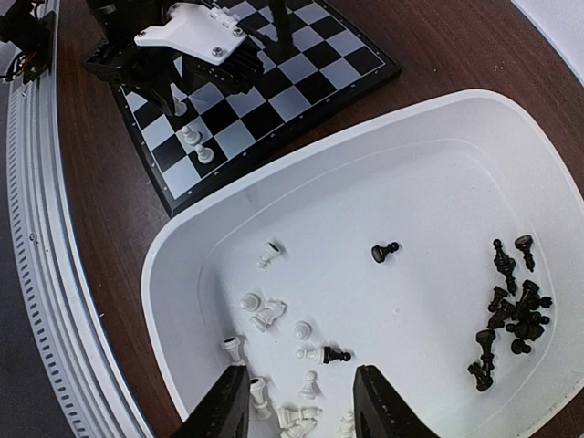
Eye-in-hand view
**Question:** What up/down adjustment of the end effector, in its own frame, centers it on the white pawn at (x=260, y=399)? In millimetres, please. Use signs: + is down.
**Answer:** 155

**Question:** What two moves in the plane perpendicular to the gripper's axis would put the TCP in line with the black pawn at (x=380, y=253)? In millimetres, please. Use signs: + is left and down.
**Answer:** -69, 44

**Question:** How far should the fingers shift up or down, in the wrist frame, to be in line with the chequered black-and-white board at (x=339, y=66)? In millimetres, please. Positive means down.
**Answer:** -112

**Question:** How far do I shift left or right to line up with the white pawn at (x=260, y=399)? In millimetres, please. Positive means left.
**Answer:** 34

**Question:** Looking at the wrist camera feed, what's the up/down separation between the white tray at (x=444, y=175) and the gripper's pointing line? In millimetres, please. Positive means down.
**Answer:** -13

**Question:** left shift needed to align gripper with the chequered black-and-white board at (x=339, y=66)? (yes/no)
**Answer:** no

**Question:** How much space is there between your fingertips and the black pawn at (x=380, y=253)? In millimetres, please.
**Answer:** 180

